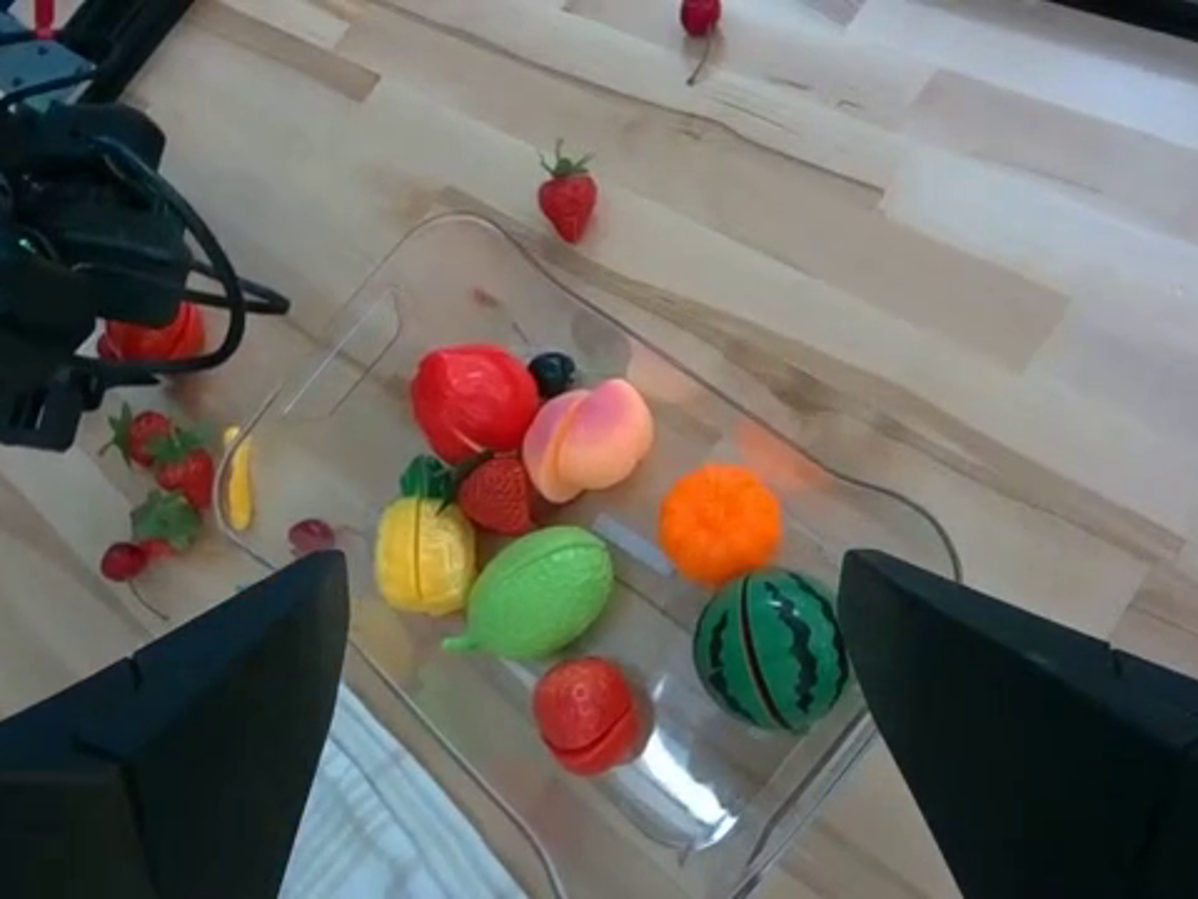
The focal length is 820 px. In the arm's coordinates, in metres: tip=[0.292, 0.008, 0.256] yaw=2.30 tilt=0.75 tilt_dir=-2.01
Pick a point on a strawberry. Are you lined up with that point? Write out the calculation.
Strawberry: pixel (570, 196)
Going straight down, the gripper lands at: (764, 669)
Offset right in the picture ≈ -0.082 m
Offset up in the picture ≈ 0.243 m
Picture right, in the arm's axes = (cos(yaw), sin(yaw)) = (cos(2.30), sin(2.30)) = (-0.666, 0.746)
Picture up, in the arm's axes = (-sin(yaw), cos(yaw)) = (-0.746, -0.666)
Move = offset right * picture right + offset up * picture up = -0.082 * (-0.666, 0.746) + 0.243 * (-0.746, -0.666) = (-0.127, -0.223) m
Goal = tip + move = (0.292, 0.008) + (-0.127, -0.223) = (0.165, -0.215) m
Length of the move = sqrt((-0.127)^2 + (-0.223)^2) = 0.257 m
Lined up (within 0.02 m)? 0.257 >= 0.02, so no
